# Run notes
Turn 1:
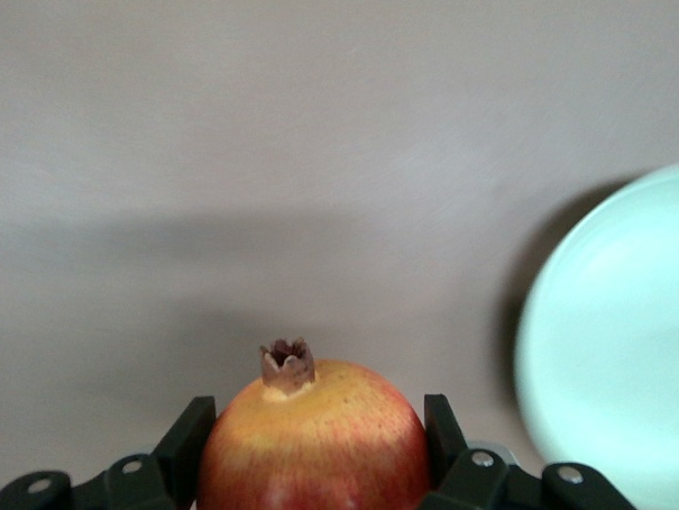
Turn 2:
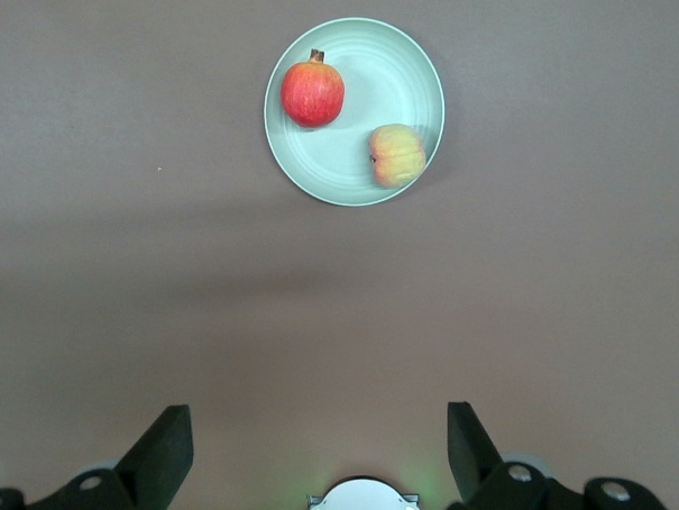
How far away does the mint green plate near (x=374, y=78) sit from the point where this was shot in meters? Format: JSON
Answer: {"estimate_m": 0.537}
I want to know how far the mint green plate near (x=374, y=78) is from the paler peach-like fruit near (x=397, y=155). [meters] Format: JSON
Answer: {"estimate_m": 0.111}
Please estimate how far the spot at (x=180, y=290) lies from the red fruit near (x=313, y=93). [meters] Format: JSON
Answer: {"estimate_m": 0.342}
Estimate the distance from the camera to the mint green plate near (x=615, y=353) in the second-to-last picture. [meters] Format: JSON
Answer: {"estimate_m": 0.278}
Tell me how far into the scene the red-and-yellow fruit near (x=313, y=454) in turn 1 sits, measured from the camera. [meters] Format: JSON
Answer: {"estimate_m": 0.111}
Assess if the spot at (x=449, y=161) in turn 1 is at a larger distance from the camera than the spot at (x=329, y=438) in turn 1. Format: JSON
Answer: {"estimate": true}
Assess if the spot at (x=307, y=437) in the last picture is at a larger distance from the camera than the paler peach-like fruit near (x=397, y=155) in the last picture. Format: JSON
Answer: {"estimate": true}
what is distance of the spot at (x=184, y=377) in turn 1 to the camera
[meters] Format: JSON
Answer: {"estimate_m": 0.284}
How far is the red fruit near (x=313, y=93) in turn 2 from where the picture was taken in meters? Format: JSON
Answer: {"estimate_m": 0.464}
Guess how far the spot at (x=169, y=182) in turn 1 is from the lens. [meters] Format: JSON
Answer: {"estimate_m": 0.274}
